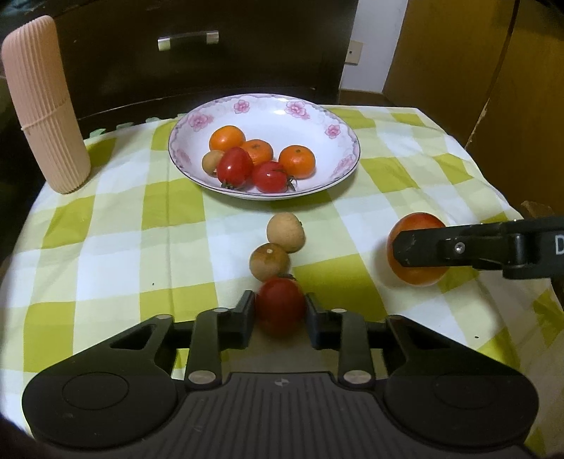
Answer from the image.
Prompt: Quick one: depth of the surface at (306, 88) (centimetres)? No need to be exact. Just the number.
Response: 42

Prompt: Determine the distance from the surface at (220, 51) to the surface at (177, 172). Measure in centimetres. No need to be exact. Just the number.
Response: 24

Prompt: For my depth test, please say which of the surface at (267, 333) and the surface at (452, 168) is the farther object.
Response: surface at (452, 168)

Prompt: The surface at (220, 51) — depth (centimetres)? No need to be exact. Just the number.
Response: 33

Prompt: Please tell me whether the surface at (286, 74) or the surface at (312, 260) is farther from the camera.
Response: surface at (286, 74)

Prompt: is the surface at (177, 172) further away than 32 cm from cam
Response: No

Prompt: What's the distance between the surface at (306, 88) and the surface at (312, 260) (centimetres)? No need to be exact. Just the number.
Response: 37

